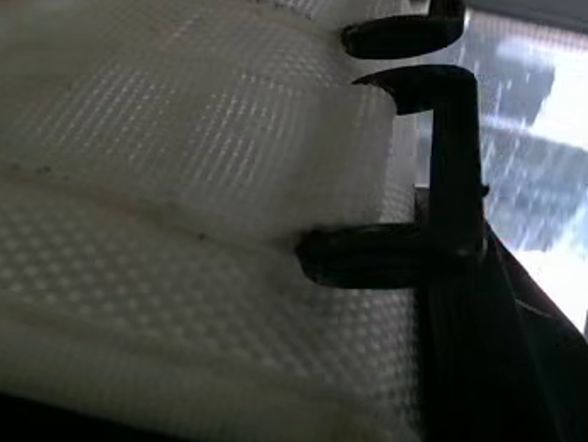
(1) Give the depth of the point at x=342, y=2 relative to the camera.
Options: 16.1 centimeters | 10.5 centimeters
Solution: 10.5 centimeters
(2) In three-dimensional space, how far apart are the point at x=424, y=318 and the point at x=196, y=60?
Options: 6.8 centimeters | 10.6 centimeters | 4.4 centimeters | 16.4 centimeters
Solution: 4.4 centimeters
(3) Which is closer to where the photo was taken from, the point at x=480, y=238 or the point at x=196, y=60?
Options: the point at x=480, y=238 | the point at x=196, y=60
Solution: the point at x=480, y=238
